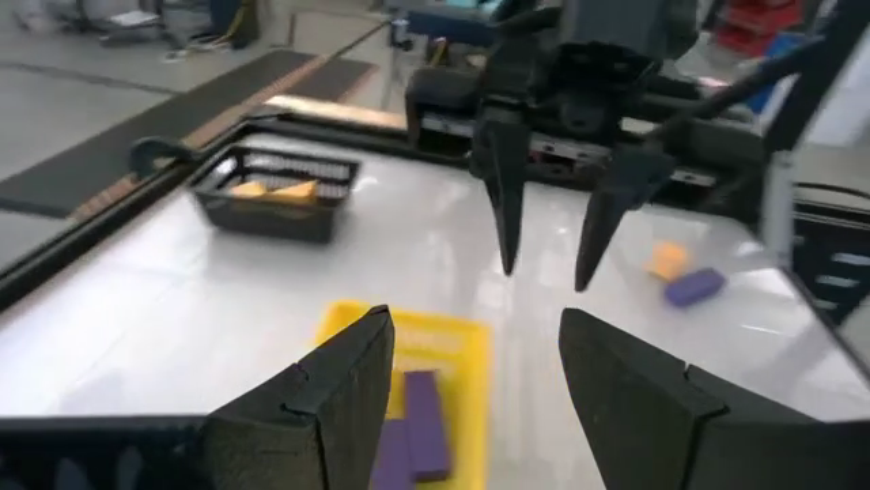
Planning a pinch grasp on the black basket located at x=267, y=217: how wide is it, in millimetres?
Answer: 171
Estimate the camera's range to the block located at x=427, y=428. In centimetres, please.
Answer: 30
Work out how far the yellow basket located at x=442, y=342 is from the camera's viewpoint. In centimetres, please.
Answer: 34
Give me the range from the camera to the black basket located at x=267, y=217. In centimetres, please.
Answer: 47
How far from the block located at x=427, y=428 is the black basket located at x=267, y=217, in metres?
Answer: 0.29
